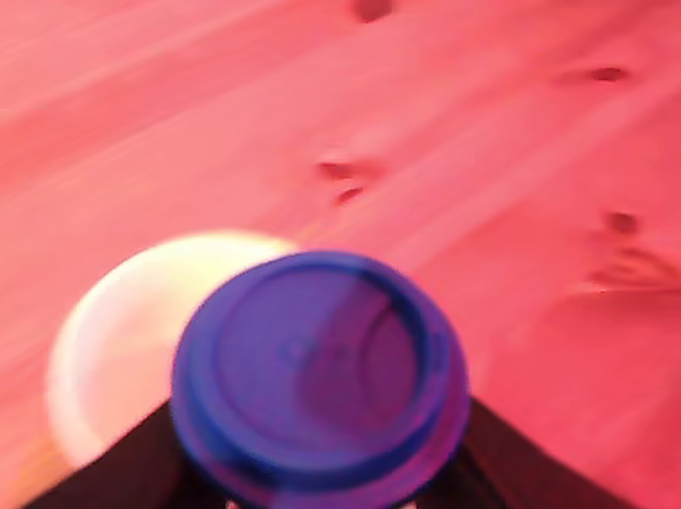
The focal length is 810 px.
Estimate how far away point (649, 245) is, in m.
0.346
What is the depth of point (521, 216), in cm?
35.4
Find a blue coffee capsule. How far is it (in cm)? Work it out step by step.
Position in the image: (319, 381)
Endpoints: (217, 288), (420, 490)
Apparent size = √((420 − 217)² + (490 − 288)²) = 286 px
True size ≈ 3.2 cm
Depth = focal length × true size ÷ apparent size = 810 × 3.2 ÷ 286 = 9.1 cm
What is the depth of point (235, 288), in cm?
9.7
